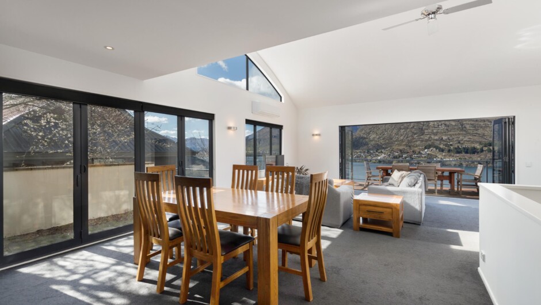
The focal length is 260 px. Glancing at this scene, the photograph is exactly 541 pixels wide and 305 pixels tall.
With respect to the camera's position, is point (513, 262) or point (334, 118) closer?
point (513, 262)

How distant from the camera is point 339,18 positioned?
7.59 ft

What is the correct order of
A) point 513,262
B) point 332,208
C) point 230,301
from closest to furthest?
point 513,262 → point 230,301 → point 332,208

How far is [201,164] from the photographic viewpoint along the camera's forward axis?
205 inches

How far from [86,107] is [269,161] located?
4.24 metres

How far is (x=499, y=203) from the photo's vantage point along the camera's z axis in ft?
6.62

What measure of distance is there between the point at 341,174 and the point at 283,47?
4.03m

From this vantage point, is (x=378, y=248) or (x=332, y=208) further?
(x=332, y=208)

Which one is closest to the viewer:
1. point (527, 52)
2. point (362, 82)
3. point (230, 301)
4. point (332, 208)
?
point (230, 301)

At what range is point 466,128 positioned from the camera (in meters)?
9.92

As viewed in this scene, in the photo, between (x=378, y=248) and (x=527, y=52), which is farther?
(x=527, y=52)

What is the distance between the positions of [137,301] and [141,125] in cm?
273

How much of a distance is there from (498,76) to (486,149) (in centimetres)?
542

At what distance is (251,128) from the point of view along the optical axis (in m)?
6.59

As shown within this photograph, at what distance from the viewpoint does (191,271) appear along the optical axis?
7.09 ft

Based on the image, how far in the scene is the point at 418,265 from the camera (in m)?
2.75

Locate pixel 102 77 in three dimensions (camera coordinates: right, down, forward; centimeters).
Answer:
(-231, -102, 355)

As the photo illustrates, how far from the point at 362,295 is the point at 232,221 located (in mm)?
1271

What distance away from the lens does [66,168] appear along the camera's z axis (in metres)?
3.29

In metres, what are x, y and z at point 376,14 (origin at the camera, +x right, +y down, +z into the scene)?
(0.93, -1.21, 2.27)

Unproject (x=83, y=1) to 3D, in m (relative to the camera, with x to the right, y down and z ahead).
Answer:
(-1.44, -1.16, 1.98)

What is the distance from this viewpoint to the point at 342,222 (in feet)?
13.5

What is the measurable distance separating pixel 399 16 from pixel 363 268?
4.31 m
